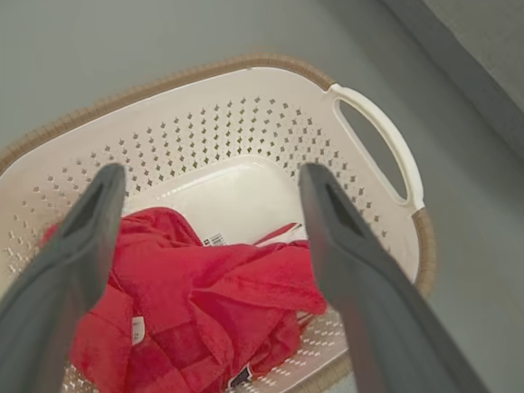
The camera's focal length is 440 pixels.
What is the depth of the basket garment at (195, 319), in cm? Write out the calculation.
Physical size ~ 16.3 cm
Edge pixels: (154, 207), (222, 391)
Size in pixels = sqrt((222 - 154)**2 + (391 - 207)**2) = 196 px
Depth = focal length * physical size / size in pixels = 440 * 16.3 / 196 = 36.6 cm
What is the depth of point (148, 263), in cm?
37.1
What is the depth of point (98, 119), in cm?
34.8
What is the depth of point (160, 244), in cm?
37.8
